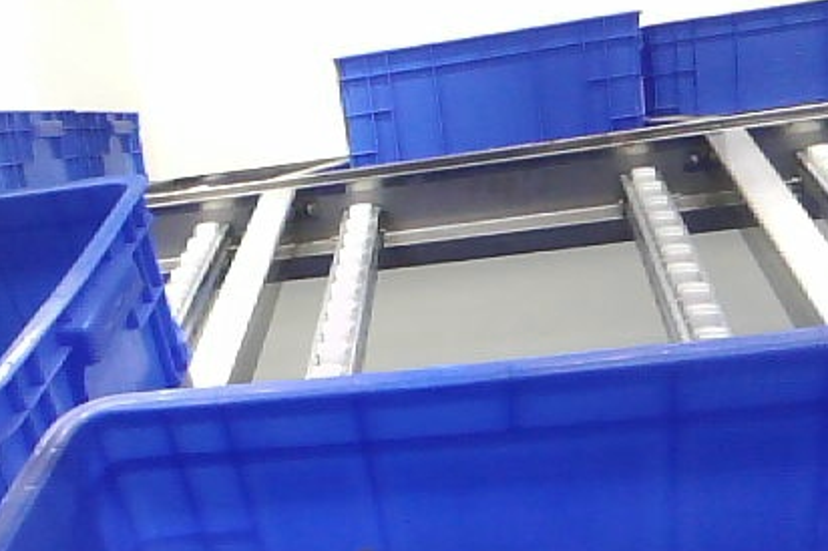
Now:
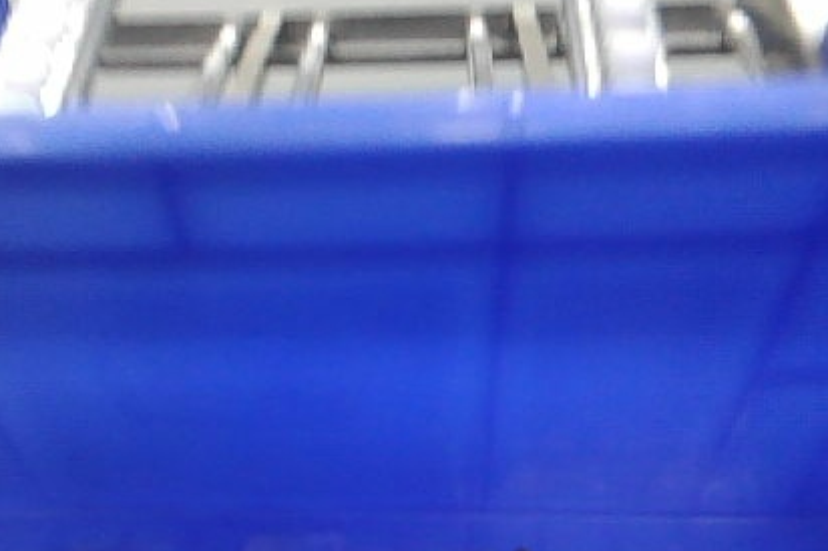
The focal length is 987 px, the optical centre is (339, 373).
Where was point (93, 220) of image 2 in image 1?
[471, 416]
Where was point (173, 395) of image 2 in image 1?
[492, 525]
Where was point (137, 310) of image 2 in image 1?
[483, 468]
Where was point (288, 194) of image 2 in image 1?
[566, 396]
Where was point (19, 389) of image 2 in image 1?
[408, 526]
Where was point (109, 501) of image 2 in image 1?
out of view
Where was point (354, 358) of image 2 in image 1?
[595, 493]
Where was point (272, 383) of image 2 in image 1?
[548, 513]
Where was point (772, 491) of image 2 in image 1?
out of view
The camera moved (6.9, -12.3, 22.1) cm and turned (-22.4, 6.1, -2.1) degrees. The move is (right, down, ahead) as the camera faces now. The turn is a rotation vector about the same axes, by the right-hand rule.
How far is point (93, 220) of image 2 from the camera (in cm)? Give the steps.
Same point in image 1: (471, 416)
Lens distortion: small
Corrected for the turn = (471, 416) rotated by (22.4, -6.1, 2.1) degrees = (374, 20)
Shift in x = 374 - 93 = 281 px
Pixels from centre = 374 - 339 = 35 px
Depth = (focal length * move right - pixels from centre * move ahead) / shift = (987 * 6.9 - 35 * 22.1) / 281 = (6810.3 - 773.5) / 281 = 6036.8 / 281 = 21.5 cm
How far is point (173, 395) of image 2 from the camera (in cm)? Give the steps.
Same point in image 1: (492, 525)
Lens distortion: small
Corrected for the turn = (492, 525) rotated by (22.4, -6.1, 2.1) degrees = (388, 137)
Shift in y = 137 - 395 = -258 px
Pixels from centre = 137 - 373 = -236 px
Depth = (focal length * move down - pixels from centre * move ahead) / shift = (987 * (-12.3) - (-236) * 22.1) / (-258) = (-12140.1 - (-5215.6)) / (-258) = -6924.5 / (-258) = 26.8 cm
